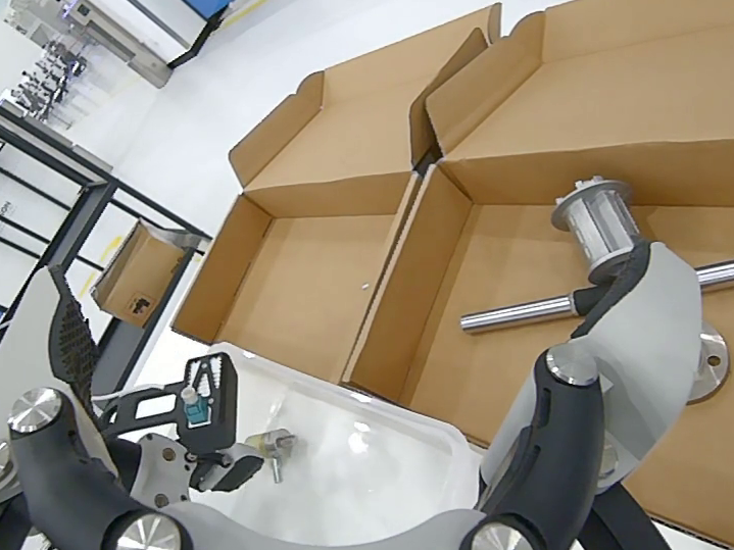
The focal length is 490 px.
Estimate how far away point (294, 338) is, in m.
0.55
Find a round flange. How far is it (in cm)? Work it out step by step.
Location: (713, 369)
Edge pixels: (706, 397), (718, 331)
Size in pixels = √((718 − 706)² + (397 − 331)²) = 67 px
Real size ≈ 4.0 cm
Distance = focal length × real size ÷ size in pixels = 490 × 4.0 ÷ 67 = 29.3 cm
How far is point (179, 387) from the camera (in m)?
0.35
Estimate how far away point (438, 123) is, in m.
0.45
